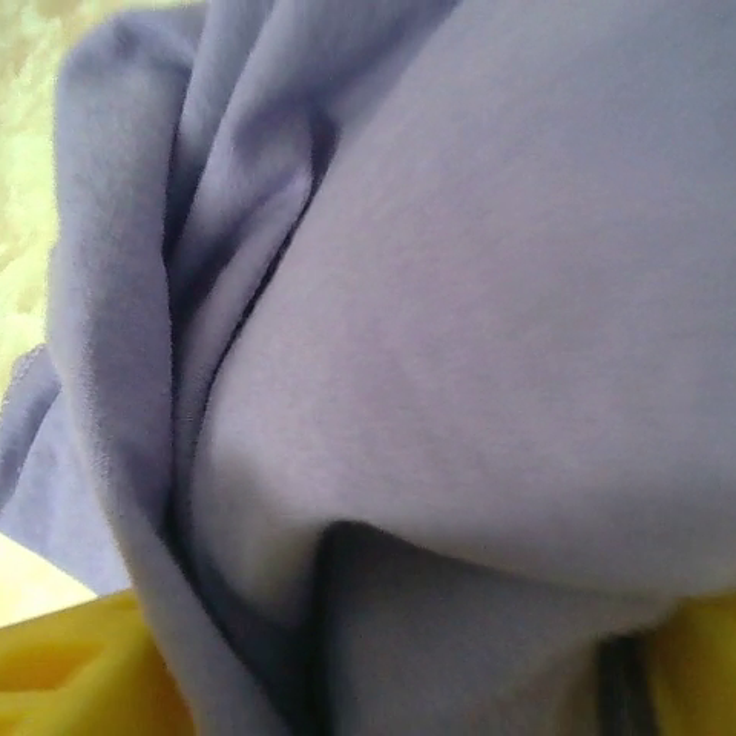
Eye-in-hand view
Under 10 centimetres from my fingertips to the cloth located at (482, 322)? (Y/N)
Y
